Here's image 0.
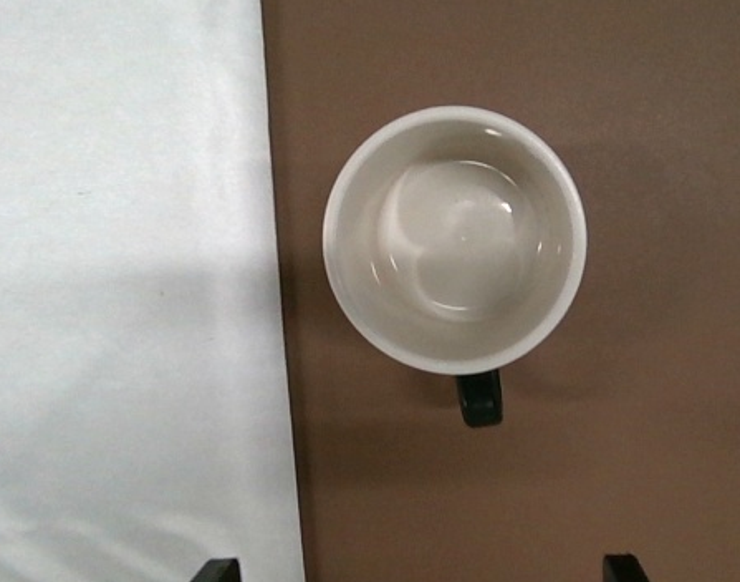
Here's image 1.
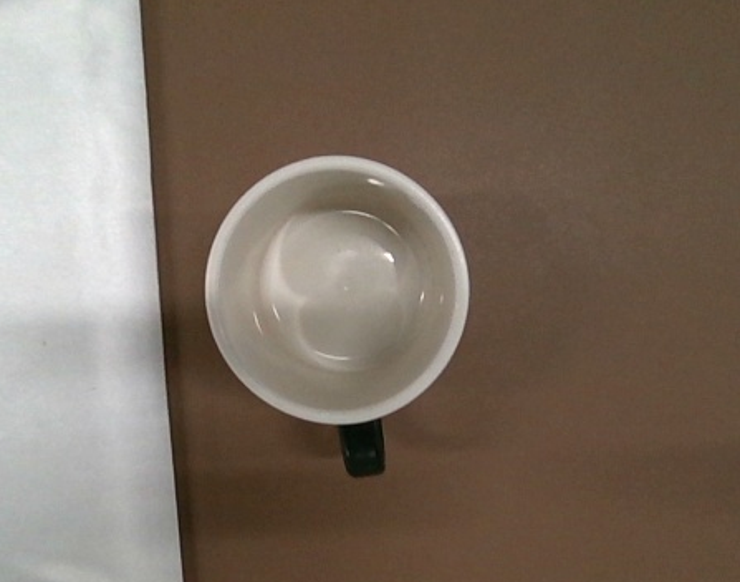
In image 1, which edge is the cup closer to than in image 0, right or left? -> left
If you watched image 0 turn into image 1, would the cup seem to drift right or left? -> left
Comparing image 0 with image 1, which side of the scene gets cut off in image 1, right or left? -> left
